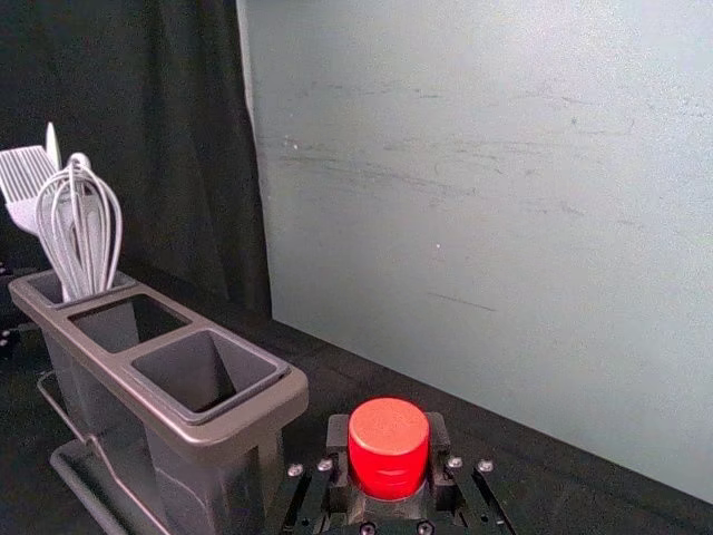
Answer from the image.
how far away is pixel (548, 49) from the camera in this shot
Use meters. 0.568 meters
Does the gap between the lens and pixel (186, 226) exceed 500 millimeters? yes
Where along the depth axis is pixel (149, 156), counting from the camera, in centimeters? 86.3 centimeters
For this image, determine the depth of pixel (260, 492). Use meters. 0.204 meters
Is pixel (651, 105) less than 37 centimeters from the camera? no
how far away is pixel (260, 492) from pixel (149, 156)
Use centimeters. 82.0 centimeters
